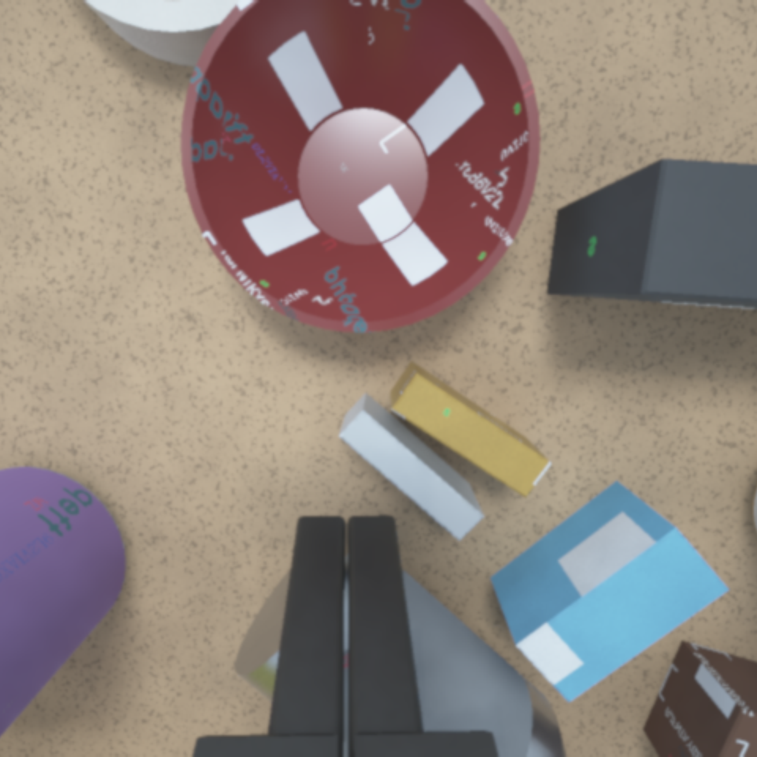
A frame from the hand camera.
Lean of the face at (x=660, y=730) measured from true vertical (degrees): 0
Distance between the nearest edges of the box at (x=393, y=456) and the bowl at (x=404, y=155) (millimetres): 26
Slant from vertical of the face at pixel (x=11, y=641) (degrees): 0
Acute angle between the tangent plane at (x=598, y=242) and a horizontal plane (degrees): 90
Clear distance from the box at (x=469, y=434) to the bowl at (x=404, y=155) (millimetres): 17
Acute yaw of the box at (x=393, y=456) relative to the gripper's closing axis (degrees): 41
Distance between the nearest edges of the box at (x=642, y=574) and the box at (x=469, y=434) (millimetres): 32
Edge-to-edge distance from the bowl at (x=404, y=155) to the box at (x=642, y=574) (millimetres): 95
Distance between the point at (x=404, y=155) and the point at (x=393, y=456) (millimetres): 101
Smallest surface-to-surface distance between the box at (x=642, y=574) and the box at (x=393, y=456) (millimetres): 34
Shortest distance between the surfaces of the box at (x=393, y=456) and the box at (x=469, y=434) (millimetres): 6
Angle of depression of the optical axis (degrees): 81
